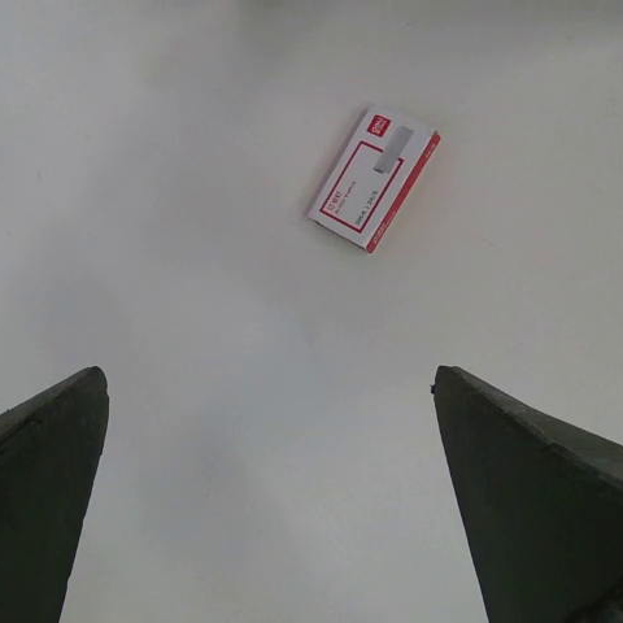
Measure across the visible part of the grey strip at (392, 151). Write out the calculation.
Physical size ~ 2.6 cm
Endpoints: (381, 171), (406, 127)
Size in the image = sqrt((406 - 381)**2 + (171 - 127)**2) = 51 px
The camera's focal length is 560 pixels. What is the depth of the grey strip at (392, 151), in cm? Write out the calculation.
Depth = focal length * physical size / size in the image = 560 * 2.6 / 51 = 28.5 cm
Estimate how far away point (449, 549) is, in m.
0.266
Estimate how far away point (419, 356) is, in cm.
28.0
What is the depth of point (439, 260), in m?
0.281
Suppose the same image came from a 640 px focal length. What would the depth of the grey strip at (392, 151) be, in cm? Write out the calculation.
Depth = focal length * physical size / size in the image = 640 * 2.6 / 51 = 32.6 cm
